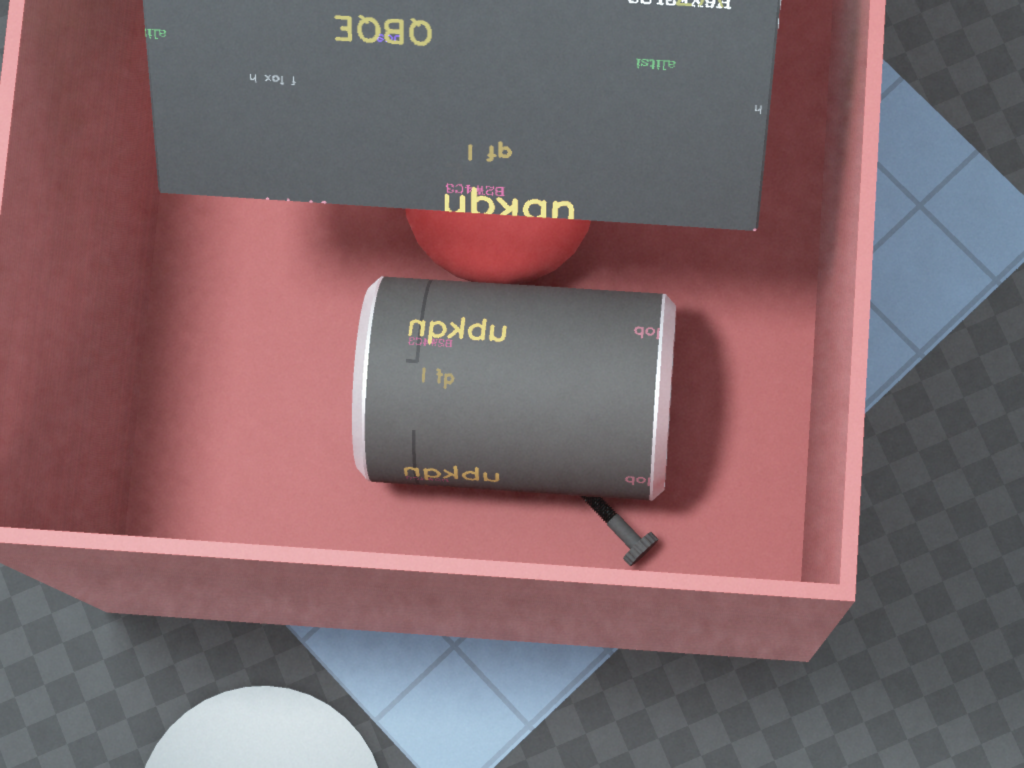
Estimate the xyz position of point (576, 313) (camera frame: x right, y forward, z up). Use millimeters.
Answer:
(22, 898, 25)

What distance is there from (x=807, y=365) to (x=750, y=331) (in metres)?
0.03

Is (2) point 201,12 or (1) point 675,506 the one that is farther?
(1) point 675,506

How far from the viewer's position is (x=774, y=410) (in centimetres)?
95.6

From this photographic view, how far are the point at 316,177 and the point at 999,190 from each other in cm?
30.1

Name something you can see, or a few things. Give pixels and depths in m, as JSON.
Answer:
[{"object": "bolt", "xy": [622, 530], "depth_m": 0.940}]

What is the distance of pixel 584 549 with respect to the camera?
95.0 centimetres

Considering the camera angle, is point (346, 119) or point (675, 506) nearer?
point (346, 119)

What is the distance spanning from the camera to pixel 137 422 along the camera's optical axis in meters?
0.97

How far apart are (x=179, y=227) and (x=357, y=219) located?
0.07 meters

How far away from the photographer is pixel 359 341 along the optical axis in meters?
0.90

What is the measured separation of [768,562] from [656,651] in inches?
2.07

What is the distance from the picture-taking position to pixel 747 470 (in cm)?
95.2

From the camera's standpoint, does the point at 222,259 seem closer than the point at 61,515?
No

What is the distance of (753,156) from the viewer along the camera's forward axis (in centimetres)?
77.4

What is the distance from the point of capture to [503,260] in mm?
915

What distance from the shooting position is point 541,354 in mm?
889

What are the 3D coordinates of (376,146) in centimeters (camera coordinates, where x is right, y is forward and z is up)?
(-4.1, 78.3, 7.2)
